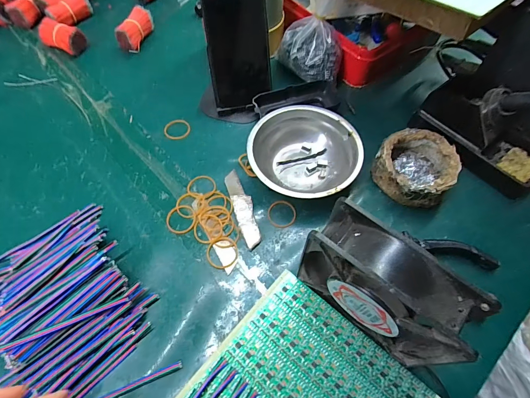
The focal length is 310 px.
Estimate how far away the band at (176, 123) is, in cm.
41.1
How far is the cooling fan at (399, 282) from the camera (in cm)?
24.4
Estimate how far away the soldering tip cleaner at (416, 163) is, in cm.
35.7
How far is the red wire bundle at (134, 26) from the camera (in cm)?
48.8
